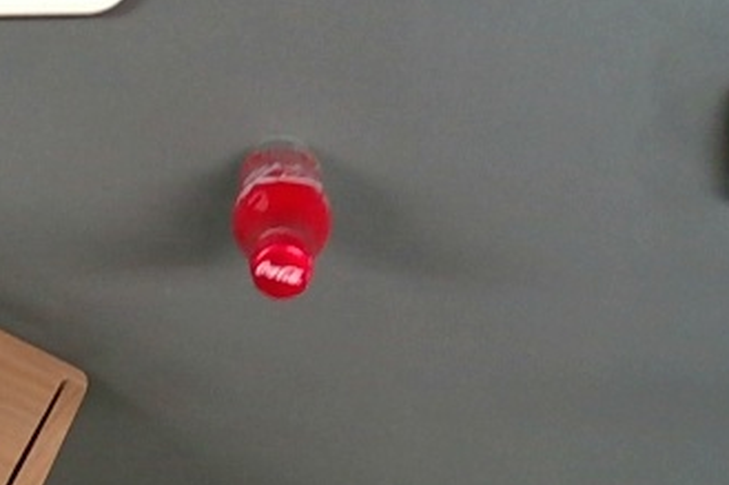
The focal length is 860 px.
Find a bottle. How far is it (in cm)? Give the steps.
Pixel: (280, 207)
Edge pixels: (233, 219), (329, 219)
Apparent span = 329 - 233 = 96 px
Actual span ≈ 4.9 cm
Depth = focal length · actual span / apparent span = 860 · 4.9 / 96 = 43.9 cm
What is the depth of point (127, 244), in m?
0.57
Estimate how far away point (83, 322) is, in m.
0.59
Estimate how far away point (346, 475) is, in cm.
63.0
